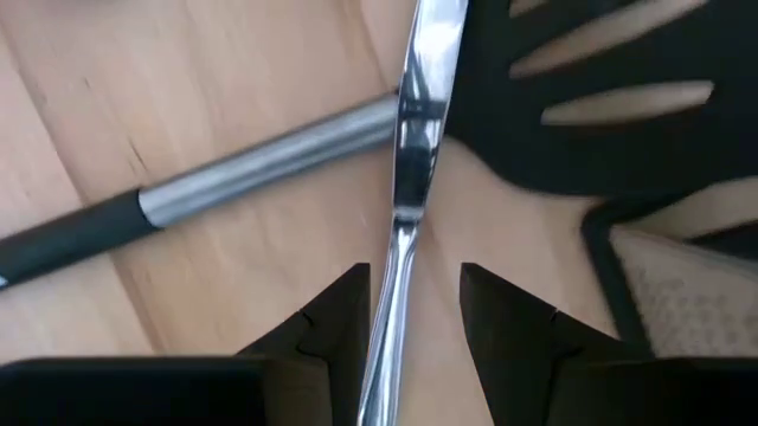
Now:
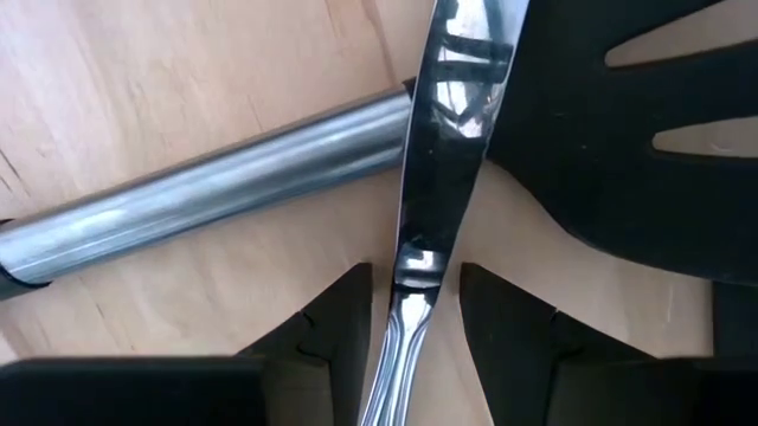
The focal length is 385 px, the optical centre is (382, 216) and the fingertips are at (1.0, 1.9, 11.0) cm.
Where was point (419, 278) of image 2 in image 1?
[409, 212]
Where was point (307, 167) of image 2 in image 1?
[337, 142]
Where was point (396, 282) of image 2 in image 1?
[394, 216]
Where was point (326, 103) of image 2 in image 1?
[345, 104]
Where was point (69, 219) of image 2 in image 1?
[187, 181]
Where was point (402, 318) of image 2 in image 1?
[398, 242]
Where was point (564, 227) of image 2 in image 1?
[503, 177]
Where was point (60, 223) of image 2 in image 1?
[182, 183]
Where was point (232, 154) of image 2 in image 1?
[290, 136]
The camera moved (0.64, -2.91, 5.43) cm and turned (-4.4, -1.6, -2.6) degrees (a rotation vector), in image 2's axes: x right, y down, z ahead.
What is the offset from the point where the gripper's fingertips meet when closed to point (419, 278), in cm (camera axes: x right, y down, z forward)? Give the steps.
In image 1: (409, 212)
Lens distortion: small
Corrected for the turn = (409, 212) rotated by (4.4, 1.6, 2.6) degrees = (421, 184)
Parallax in y = 184 − 278 = -94 px
Pixels from centre = 184 − 216 = -32 px
Depth = (focal length × move down − pixels from centre × move ahead) / parallax = (385 × (-2.91) − (-32) × 5.43) / (-94) = (-1120.35 − (-173.76)) / (-94) = -946.59 / (-94) = 10.1 cm
Right of the camera = (x − centre x) × depth / focal length = (419 − 382) × 10.1 / 385 = 1.0 cm
Down from the camera = (y − centre y) × depth / focal length = (278 − 216) × 10.1 / 385 = 1.6 cm
Offset = (right, down, depth) − fingertips = (1.0, 1.6, 10.1) − (1.0, 1.9, 11.0) = (0.0, -0.3, -0.9) cm
If I closed now, would that point be between the fingertips? yes
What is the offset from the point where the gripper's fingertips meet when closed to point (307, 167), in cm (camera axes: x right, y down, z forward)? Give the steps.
In image 1: (337, 142)
Lens distortion: small
Corrected for the turn = (337, 142) rotated by (4.4, 1.6, 2.6) degrees = (351, 109)
Parallax in y = 109 − 167 = -58 px
Pixels from centre = 109 − 216 = -107 px
Depth = (focal length × move down − pixels from centre × move ahead) / parallax = (385 × (-2.91) − (-107) × 5.43) / (-58) = (-1120.35 − (-581.01)) / (-58) = -539.34 / (-58) = 9.3 cm
Right of the camera = (x − centre x) × depth / focal length = (307 − 382) × 9.3 / 385 = -1.8 cm
Down from the camera = (y − centre y) × depth / focal length = (167 − 216) × 9.3 / 385 = -1.2 cm
Offset = (right, down, depth) − fingertips = (-1.8, -1.2, 9.3) − (1.0, 1.9, 11.0) = (-2.8, -3.1, -1.7) cm
If I closed now, would that point be between the fingertips? no
